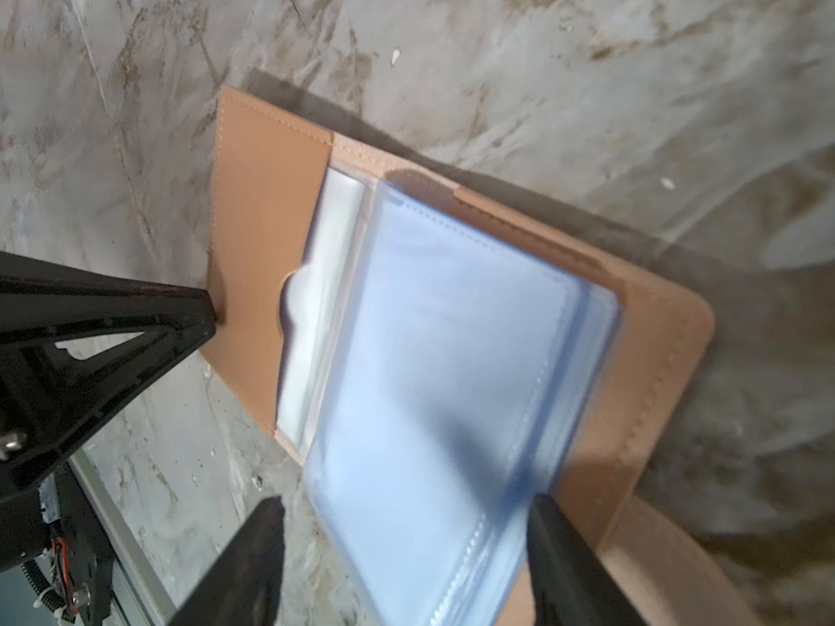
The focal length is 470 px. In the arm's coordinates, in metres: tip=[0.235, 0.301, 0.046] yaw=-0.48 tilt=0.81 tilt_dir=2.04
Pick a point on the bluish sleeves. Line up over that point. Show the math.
Bluish sleeves: at (440, 361)
Where the gripper would land: (460, 486)
Gap right in the image ≈ -0.005 m
Gap up in the image ≈ 0.027 m
Image right, in the arm's axes = (cos(yaw), sin(yaw)) = (cos(-0.48), sin(-0.48)) = (0.887, -0.462)
Image up, in the arm's axes = (-sin(yaw), cos(yaw)) = (0.462, 0.887)
Move = gap right × image right + gap up × image up = -0.005 × (0.887, -0.462) + 0.027 × (0.462, 0.887) = (0.008, 0.026) m
New position = tip + move = (0.235, 0.301) + (0.008, 0.026) = (0.243, 0.327) m
Length of the move = √(0.008² + 0.026²) = 0.027 m
Lined up before moving (within 0.02 m)? 0.027 ≥ 0.02, so no
